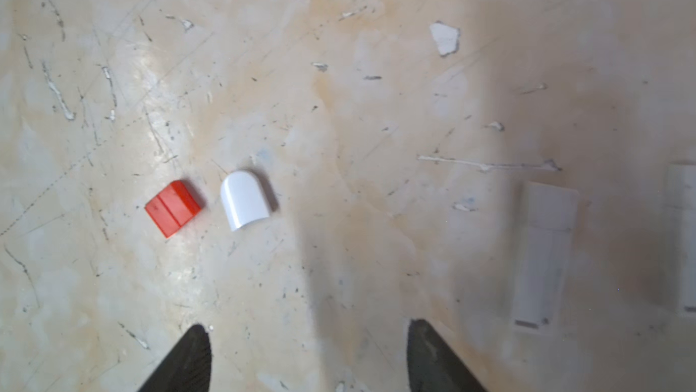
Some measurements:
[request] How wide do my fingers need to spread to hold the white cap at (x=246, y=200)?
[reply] approximately 0.7 in
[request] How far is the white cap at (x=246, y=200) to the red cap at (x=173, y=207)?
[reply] approximately 1.2 in
